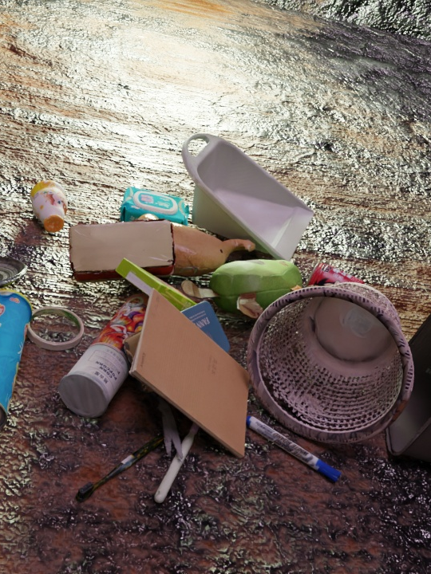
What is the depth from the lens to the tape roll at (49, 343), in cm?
108.6
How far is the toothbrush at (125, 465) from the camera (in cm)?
92.6
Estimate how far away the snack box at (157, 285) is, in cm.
113.0
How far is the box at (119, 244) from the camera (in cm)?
117.2
